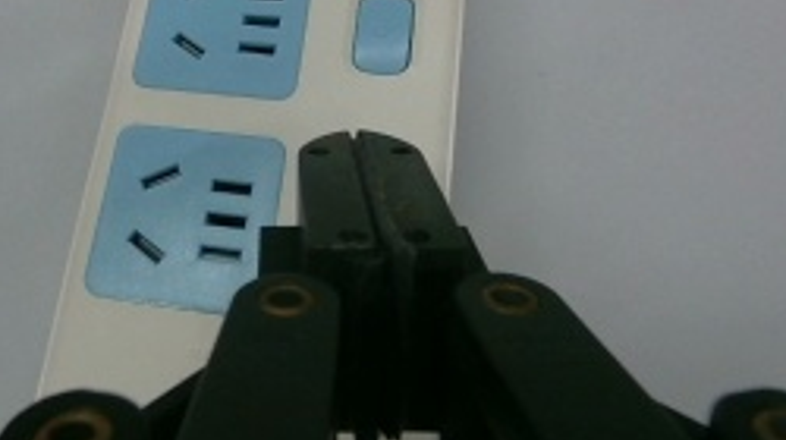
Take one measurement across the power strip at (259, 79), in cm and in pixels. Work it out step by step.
Physical size: about 6.9 cm
Edges: (122, 49), (453, 123)
Size in pixels = sqrt((453 - 122)^2 + (123 - 49)^2) = 339 px
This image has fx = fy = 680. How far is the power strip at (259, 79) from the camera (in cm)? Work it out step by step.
Distance = focal length * physical size / size in pixels = 680 * 6.9 / 339 = 13.8 cm
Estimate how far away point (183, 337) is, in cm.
12.2
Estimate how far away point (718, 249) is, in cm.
14.5
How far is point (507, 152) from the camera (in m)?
0.157
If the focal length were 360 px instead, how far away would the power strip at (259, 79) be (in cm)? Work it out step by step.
Distance = focal length * physical size / size in pixels = 360 * 6.9 / 339 = 7.3 cm
